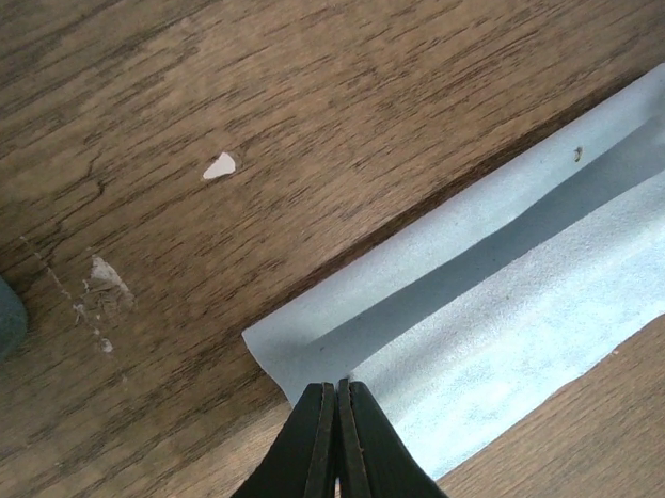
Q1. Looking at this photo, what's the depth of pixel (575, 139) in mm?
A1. 112

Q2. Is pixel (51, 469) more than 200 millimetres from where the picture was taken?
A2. no

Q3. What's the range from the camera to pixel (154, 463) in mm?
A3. 106

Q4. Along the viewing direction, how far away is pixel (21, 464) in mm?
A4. 100

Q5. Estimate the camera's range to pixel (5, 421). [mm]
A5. 99

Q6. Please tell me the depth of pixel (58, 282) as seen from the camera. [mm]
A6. 97

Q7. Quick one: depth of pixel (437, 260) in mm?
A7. 110

